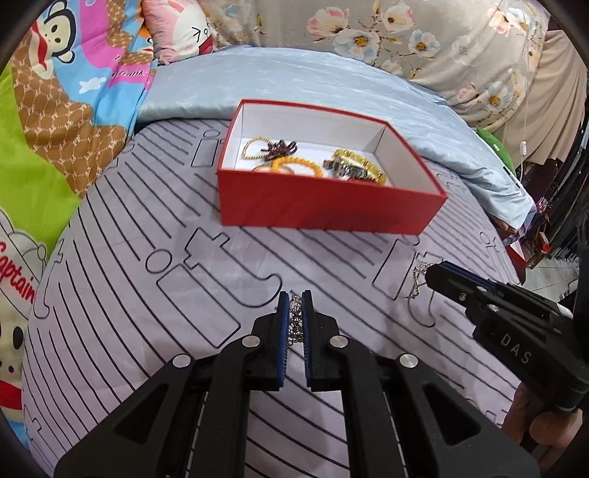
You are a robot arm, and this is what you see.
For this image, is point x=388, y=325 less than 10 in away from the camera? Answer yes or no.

yes

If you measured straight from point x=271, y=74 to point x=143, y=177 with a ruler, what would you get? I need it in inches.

about 17.7 in

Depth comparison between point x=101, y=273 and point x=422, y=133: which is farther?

point x=422, y=133

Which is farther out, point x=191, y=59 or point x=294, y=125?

point x=191, y=59

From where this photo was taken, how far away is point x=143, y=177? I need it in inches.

about 9.0 in

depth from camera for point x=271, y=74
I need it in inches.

about 18.6 in

